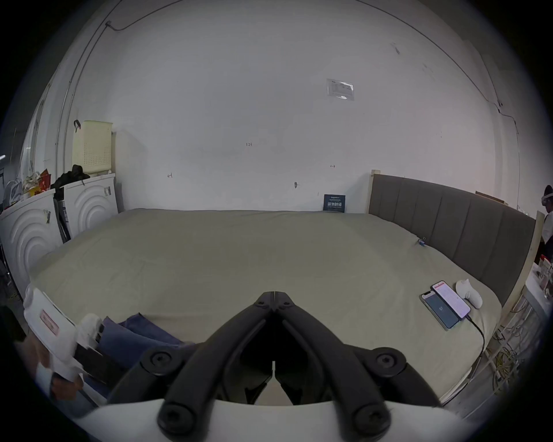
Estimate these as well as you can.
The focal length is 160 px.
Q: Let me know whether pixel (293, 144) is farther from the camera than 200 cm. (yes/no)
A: no
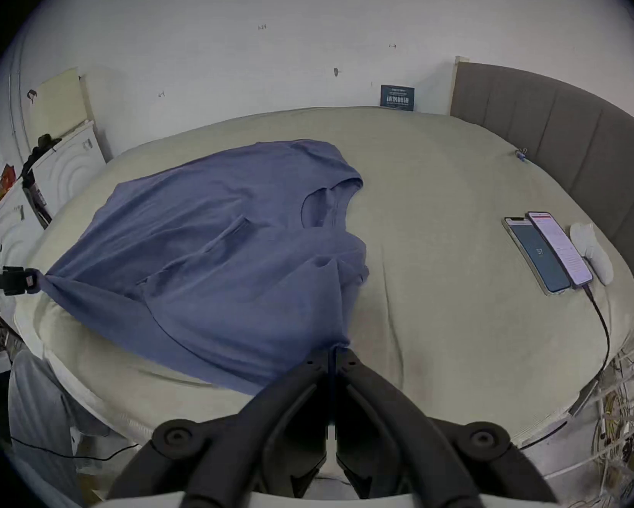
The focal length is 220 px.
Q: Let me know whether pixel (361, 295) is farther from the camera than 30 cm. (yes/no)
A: no
